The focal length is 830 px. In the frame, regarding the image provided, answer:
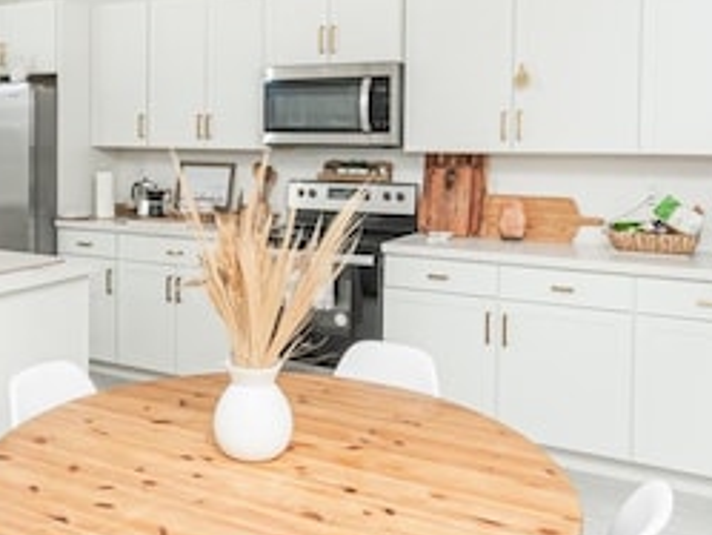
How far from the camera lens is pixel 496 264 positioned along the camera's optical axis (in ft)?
12.1

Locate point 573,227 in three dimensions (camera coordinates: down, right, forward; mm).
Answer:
(-209, 1003, 4094)

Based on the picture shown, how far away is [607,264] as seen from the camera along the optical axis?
349 centimetres

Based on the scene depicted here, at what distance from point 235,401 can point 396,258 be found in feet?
7.23

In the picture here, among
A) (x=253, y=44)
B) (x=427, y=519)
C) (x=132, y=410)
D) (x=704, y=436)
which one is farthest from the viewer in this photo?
(x=253, y=44)

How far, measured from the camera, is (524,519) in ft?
5.12

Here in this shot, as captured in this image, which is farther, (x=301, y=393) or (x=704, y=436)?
(x=704, y=436)

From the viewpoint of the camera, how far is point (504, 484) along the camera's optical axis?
1702 millimetres

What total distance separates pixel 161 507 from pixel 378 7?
307 centimetres

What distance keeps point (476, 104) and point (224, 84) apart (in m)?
1.44

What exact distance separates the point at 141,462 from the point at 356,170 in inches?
116

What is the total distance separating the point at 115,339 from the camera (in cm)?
462

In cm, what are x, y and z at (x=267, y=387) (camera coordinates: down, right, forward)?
(24, -19, 174)

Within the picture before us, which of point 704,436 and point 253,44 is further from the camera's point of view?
point 253,44

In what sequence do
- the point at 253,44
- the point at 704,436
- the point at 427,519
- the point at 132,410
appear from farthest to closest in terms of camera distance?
the point at 253,44, the point at 704,436, the point at 132,410, the point at 427,519

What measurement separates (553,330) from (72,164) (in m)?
2.93

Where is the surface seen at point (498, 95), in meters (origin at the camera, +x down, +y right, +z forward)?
(-0.81, 0.64, 3.88)

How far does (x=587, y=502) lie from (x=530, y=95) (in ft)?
5.64

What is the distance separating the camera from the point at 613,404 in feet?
11.7

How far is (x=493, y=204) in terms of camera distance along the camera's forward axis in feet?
13.8

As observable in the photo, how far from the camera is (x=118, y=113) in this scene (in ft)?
15.9

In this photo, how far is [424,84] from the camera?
13.2ft
